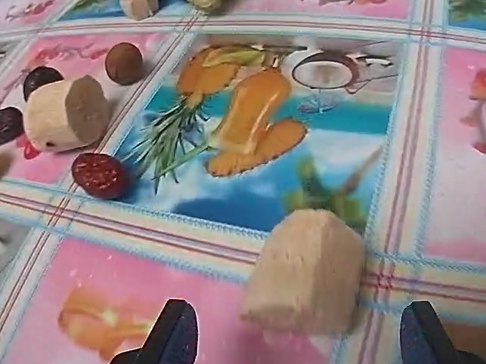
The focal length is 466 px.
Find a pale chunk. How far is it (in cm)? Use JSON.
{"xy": [305, 283], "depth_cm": 12.7}
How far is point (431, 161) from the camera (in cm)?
18.3
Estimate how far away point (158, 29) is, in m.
0.277
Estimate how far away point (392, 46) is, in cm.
23.3
